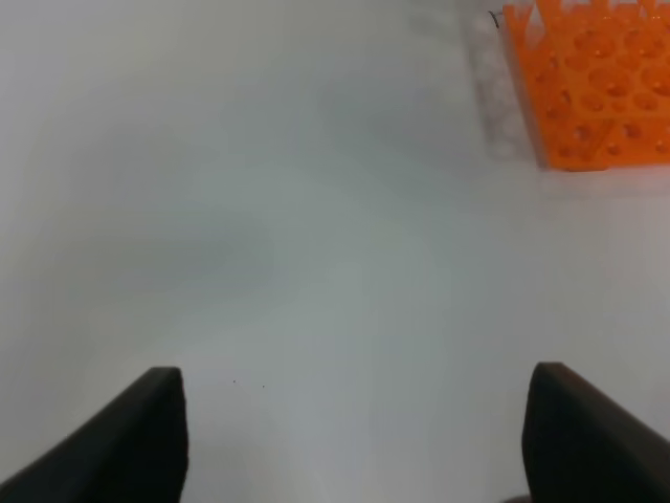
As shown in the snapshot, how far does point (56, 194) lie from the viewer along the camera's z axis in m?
0.401

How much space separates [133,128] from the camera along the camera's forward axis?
1.419 feet

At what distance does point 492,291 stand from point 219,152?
201 mm

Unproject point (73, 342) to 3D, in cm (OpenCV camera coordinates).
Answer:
(-14.6, 4.7, 35.0)

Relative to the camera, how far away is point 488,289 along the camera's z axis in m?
0.387

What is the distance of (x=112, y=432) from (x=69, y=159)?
36.1cm

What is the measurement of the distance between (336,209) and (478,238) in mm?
93

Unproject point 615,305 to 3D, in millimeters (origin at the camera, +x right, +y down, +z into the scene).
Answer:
(166, 30, 387)

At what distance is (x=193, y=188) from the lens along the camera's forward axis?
0.410 m

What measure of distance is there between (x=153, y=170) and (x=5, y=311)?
123 mm

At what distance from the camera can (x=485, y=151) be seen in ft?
1.457

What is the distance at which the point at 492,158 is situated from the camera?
0.441 m

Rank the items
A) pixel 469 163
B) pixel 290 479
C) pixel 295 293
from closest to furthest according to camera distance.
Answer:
pixel 290 479
pixel 295 293
pixel 469 163

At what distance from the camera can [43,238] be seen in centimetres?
38.3

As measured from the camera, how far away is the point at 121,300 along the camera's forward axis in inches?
14.40

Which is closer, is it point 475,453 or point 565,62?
point 475,453

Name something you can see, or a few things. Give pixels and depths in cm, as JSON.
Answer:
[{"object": "rack", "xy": [590, 89], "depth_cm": 41.2}]

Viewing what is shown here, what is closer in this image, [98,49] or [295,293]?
[295,293]
